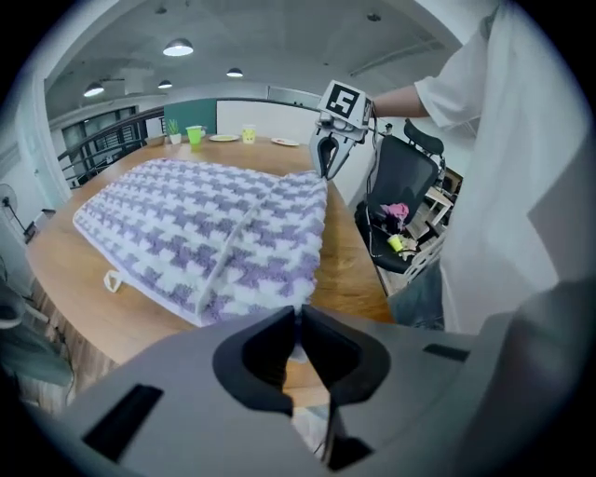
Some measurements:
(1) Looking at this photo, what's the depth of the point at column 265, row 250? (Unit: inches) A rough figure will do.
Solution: 7 in
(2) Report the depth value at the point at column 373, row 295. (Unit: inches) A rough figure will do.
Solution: 7 in
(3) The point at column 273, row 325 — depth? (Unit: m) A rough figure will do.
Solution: 0.08 m
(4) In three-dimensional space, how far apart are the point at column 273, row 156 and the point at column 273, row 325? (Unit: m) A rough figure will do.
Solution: 0.57 m
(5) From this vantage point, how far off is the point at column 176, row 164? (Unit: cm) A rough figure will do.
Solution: 31 cm
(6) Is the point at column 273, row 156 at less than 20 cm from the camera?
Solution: nope
